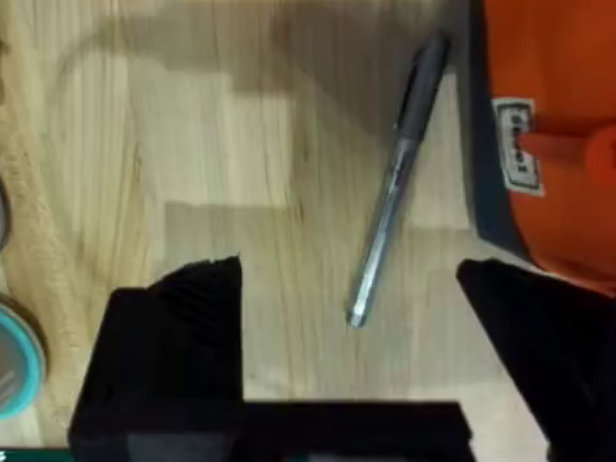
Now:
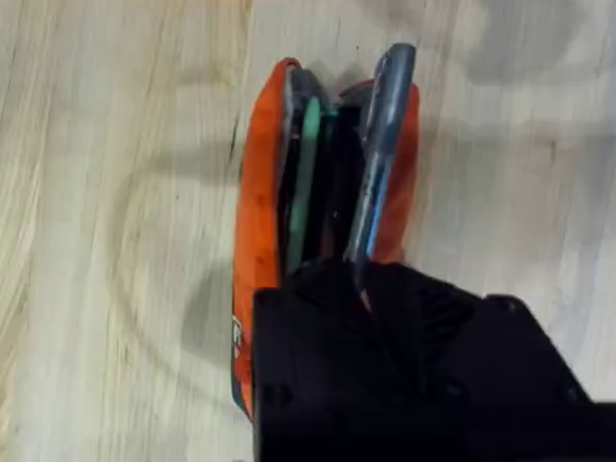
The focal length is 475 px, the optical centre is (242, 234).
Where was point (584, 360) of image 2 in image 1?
out of view
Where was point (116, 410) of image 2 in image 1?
[300, 288]
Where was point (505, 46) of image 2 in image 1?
out of view
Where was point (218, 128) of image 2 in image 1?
out of view
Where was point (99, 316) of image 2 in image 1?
[251, 166]
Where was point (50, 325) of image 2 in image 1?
[183, 195]
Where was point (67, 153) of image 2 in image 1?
out of view
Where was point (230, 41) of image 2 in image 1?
out of view
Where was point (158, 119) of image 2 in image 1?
out of view
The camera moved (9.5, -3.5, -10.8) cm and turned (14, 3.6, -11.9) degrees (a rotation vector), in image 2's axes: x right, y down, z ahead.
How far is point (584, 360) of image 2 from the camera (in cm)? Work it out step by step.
Same point in image 1: out of view, so can't triangulate
Estimated depth: about 31.4 cm
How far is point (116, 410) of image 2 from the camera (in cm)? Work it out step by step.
Same point in image 1: (300, 288)
Lens distortion: small
Corrected for the turn = (300, 288) rotated by (-14, -3.6, 11.9) degrees = (247, 419)
Shift in x = 247 - 116 = 131 px
Pixels from centre = 247 - 242 = 5 px
Depth = (focal length * move right - pixels from centre * move ahead) / shift = (475 * 9.5 - 5 * (-10.8)) / 131 = (4512.5 - (-54)) / 131 = 4566.5 / 131 = 34.9 cm
